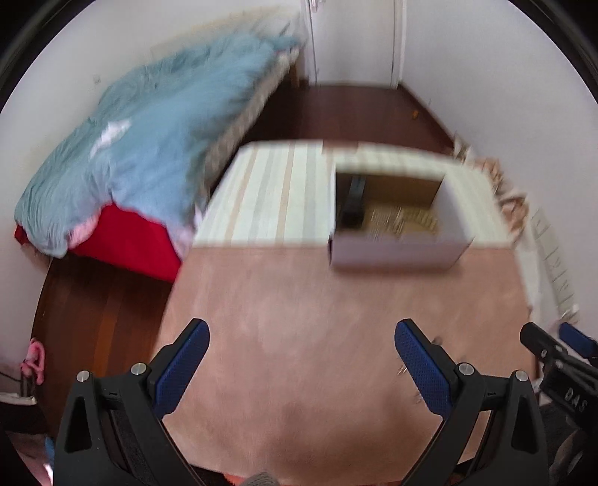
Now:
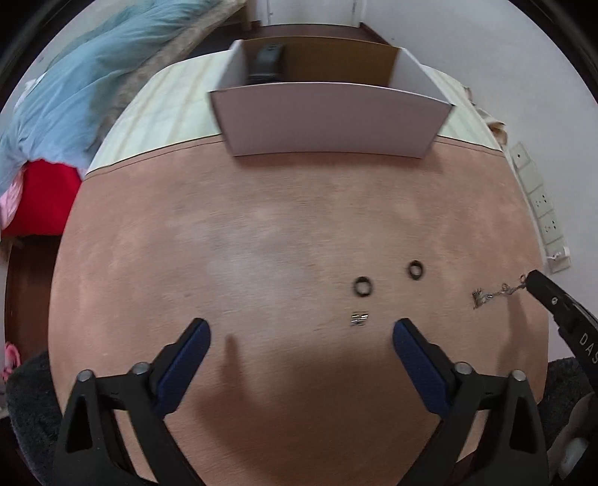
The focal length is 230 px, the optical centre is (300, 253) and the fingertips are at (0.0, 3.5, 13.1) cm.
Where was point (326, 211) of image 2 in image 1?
[387, 311]
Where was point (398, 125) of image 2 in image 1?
[435, 256]
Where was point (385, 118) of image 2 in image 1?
[428, 254]
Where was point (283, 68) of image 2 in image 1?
[364, 198]
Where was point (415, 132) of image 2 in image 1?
[445, 260]
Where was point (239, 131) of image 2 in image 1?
[341, 257]
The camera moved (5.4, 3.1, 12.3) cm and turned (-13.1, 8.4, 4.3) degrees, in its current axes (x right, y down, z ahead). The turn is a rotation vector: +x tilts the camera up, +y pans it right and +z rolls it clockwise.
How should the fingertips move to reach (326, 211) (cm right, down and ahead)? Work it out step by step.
In image 1: (387, 311)
Lens distortion: too large to triangulate
Depth by eye ≈ 16.6 cm
Right of the camera = (x − centre x) × depth ÷ focal length = (326 − 300) × 16.6 ÷ 230 = 1.9 cm
Down from the camera = (y − centre y) × depth ÷ focal length = (211 − 253) × 16.6 ÷ 230 = -3.0 cm
Offset = (right, down, depth) − fingertips = (1.9, -3.0, 16.6) − (0.0, 3.5, 13.1) = (1.9, -6.5, 3.5) cm
Would the fingertips close on that exact spot? no
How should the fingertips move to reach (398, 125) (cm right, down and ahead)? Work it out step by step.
In image 1: (435, 256)
Lens distortion: too large to triangulate
Depth by eye ≈ 15.0 cm
Right of the camera ≈ 7.8 cm
Down from the camera ≈ -10.2 cm
Offset = (right, down, depth) − fingertips = (7.8, -10.2, 15.0) − (0.0, 3.5, 13.1) = (7.8, -13.7, 1.9) cm
Would the fingertips close on that exact spot? no
